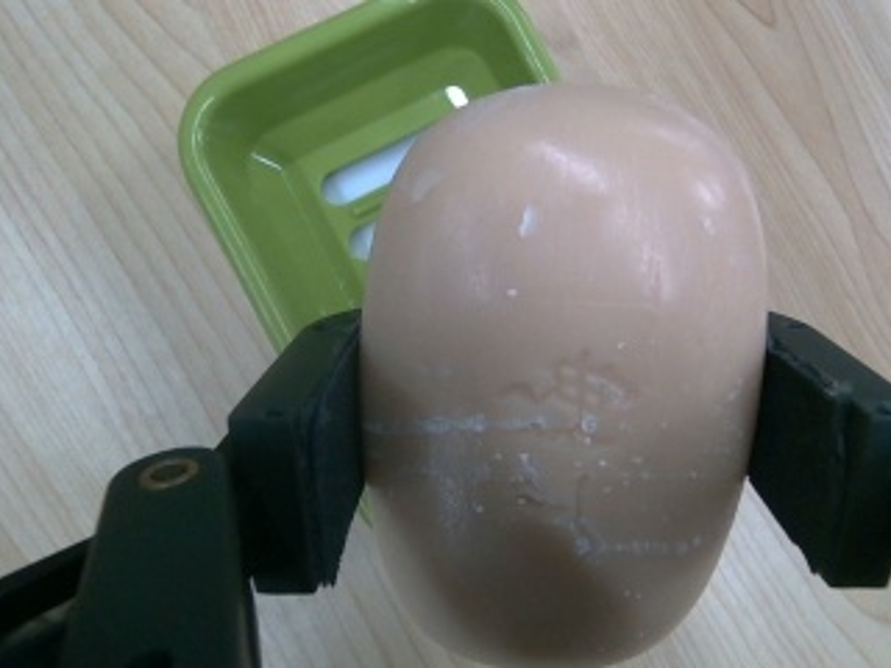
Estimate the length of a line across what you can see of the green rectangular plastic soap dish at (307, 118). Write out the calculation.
Actual size ≈ 9.2 cm
Edges: (216, 227), (545, 50)
Apparent size = √((545 - 216)² + (227 - 50)²) = 374 px
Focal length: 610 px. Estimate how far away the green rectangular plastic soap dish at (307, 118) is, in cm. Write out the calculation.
Depth = focal length × actual size / apparent size = 610 × 9.2 / 374 = 15.0 cm
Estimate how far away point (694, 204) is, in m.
0.067
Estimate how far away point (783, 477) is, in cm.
8.0
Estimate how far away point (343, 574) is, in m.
0.177
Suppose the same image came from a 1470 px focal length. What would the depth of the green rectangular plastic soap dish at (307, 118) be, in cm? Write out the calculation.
Depth = focal length × actual size / apparent size = 1470 × 9.2 / 374 = 36.2 cm
